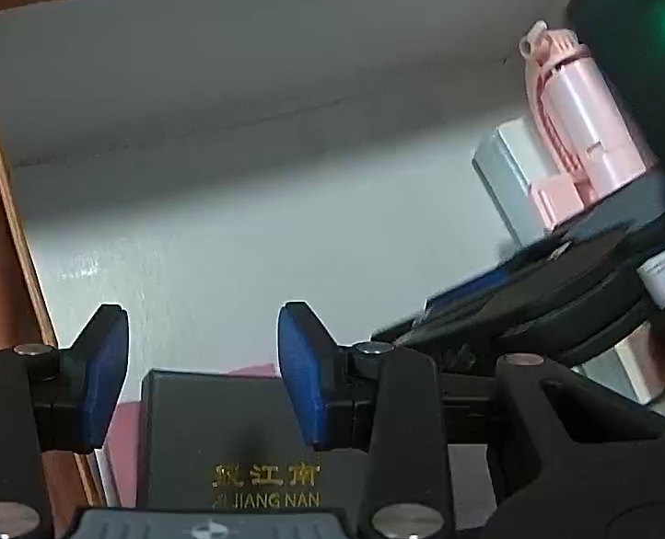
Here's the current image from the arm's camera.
Of the surface at <326, 199> and the surface at <28, 450>, the one sitting further away is the surface at <326, 199>.
Of the surface at <23, 71> and the surface at <68, 272>, the one sitting further away is the surface at <68, 272>.
Of the surface at <410, 516> and the surface at <57, 189>, the one sitting further away is the surface at <57, 189>.
The camera sees the surface at <273, 521> at a depth of 66 millimeters.
The distance of the surface at <28, 450> from the surface at <410, 516> is about 43 millimeters.
The surface at <326, 199> lies at a distance from the surface at <23, 71> of about 152 millimeters.
